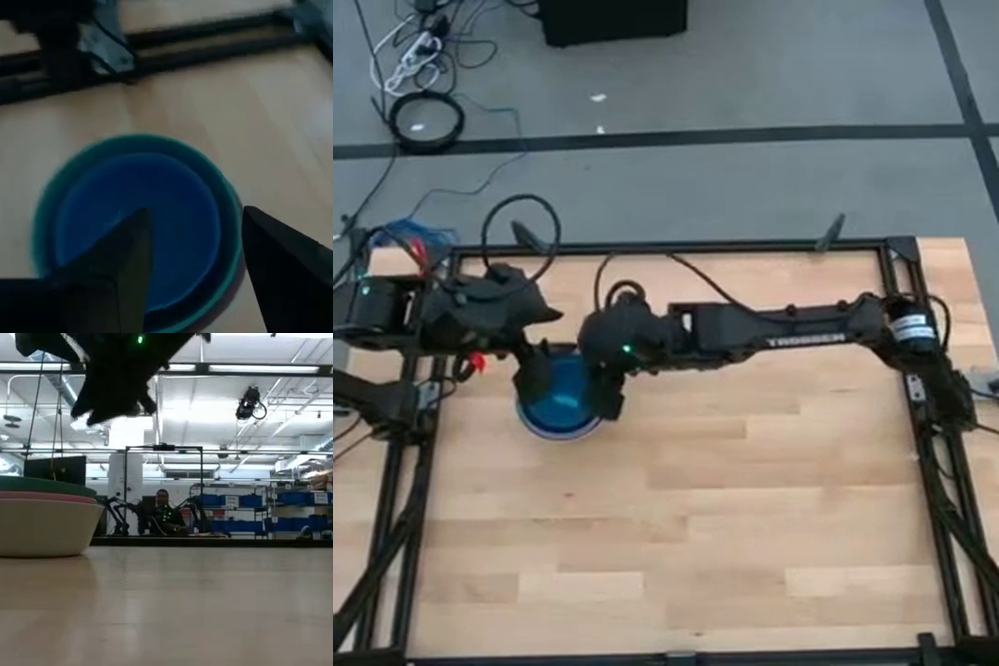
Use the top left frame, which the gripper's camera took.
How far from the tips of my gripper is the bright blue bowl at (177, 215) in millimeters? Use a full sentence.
The Euclidean distance from the gripper fingertips to the bright blue bowl at (177, 215) is 132 mm.
